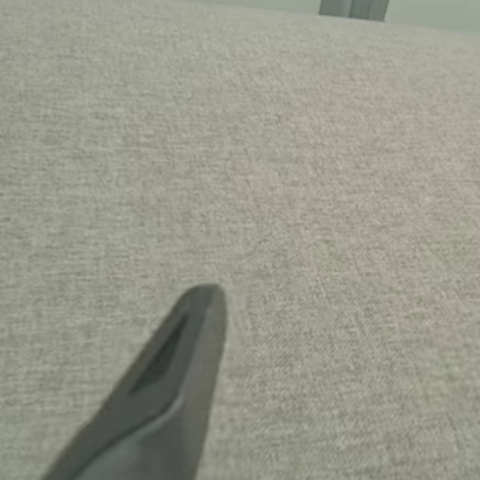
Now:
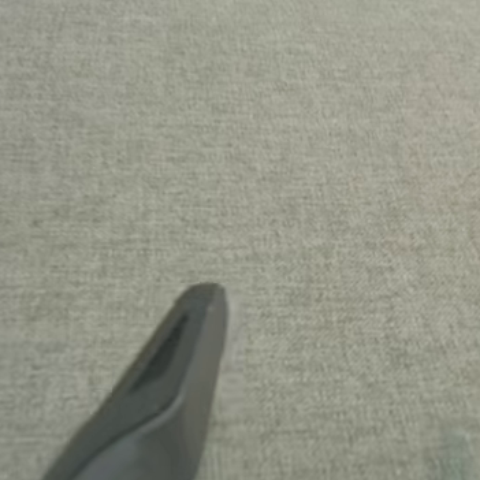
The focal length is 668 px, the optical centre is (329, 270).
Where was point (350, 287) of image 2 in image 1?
[114, 365]
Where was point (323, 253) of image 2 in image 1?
[91, 330]
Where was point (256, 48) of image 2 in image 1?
[65, 115]
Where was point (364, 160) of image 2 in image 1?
[155, 229]
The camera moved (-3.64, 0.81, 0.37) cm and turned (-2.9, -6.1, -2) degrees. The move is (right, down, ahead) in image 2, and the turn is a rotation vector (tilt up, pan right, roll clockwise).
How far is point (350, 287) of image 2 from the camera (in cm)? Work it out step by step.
In image 1: (114, 365)
Lens distortion: small
Without the rotation = (114, 365) rotated by (2.9, 6.1, 2) degrees = (189, 322)
Parallax in x = 189 - 350 = -161 px
Pixels from centre = 189 - 329 = -140 px
Depth = (focal length · move right - pixels from centre · move ahead) / parallax = (668 · (-3.64) - (-140) · 0.37) / (-161) = (-2431.52 - (-51.8)) / (-161) = -2379.72 / (-161) = 14.8 cm
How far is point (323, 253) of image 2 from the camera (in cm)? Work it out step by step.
In image 1: (91, 330)
Lens distortion: small
Without the rotation = (91, 330) rotated by (2.9, 6.1, 2) degrees = (168, 288)
Parallax in x = 168 - 323 = -155 px
Pixels from centre = 168 - 329 = -161 px
Depth = (focal length · move right - pixels from centre · move ahead) / parallax = (668 · (-3.64) - (-161) · 0.37) / (-155) = (-2431.52 - (-59.57)) / (-155) = -2371.95 / (-155) = 15.3 cm
